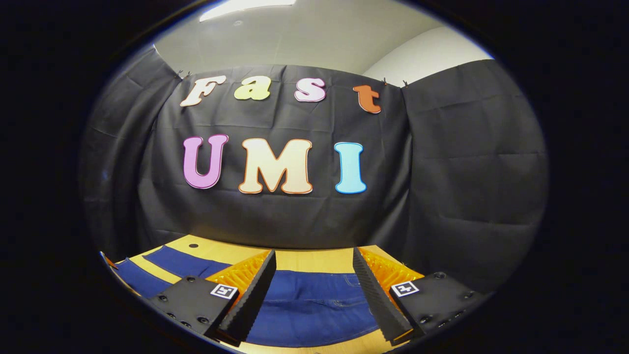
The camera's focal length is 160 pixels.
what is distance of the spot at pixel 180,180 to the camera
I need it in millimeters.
615
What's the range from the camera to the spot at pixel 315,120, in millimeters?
825
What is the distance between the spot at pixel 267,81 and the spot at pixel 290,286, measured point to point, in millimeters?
1206
